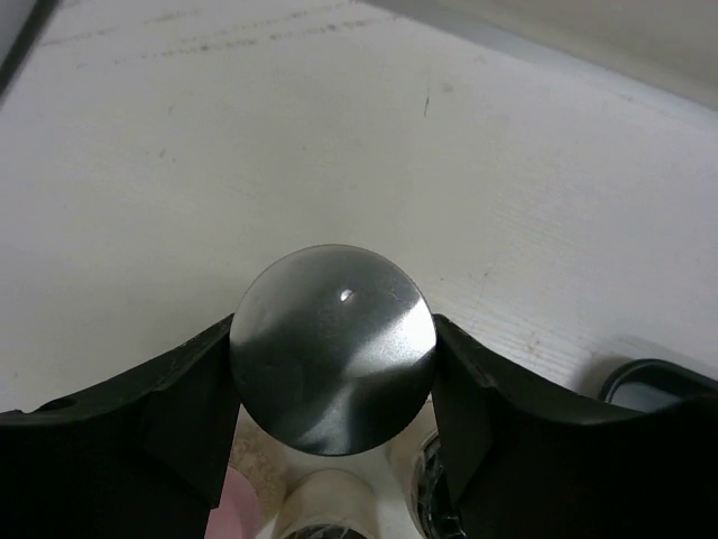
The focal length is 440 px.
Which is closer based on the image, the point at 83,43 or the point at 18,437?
the point at 18,437

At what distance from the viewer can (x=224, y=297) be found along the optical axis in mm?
301

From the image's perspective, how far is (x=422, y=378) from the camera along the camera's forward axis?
11.8cm

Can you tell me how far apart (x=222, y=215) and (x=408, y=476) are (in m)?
0.209

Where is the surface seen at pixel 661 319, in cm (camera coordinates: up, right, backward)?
(-3.1, 22.1, -30.8)

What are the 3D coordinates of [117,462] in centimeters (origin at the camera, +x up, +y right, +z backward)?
(-3.0, -3.7, -6.9)

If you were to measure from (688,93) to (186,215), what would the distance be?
407 millimetres

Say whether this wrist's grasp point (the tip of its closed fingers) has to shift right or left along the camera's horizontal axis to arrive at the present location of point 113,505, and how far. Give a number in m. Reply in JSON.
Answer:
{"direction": "left", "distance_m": 0.034}

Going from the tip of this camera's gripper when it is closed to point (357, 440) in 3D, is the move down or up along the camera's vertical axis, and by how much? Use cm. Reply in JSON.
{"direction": "down", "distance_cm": 2.7}

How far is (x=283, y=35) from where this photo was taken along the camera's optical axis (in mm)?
336

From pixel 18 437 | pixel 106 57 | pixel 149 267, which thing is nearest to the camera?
pixel 18 437

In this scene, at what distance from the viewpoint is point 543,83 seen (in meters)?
0.336

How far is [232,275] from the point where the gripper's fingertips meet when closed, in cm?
17.3

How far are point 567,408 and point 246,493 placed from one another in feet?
0.571

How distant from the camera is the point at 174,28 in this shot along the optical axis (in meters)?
0.335

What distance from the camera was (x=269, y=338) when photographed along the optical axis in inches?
4.58

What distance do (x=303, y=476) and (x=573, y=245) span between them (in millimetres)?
247

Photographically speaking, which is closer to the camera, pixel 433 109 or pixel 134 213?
pixel 134 213

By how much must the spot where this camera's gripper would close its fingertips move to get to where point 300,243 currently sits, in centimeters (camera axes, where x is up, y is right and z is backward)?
(3.9, -3.1, -15.9)

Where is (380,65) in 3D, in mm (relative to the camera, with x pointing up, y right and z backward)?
(161, 23, -335)

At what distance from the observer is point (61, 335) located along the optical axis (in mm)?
293

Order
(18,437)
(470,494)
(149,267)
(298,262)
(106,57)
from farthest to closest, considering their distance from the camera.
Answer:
(106,57), (149,267), (298,262), (470,494), (18,437)

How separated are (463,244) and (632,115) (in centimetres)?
17.2

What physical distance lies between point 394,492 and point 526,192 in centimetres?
22.9

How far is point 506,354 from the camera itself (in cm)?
30.0

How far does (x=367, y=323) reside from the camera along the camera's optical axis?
118mm

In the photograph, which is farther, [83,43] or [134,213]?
[83,43]
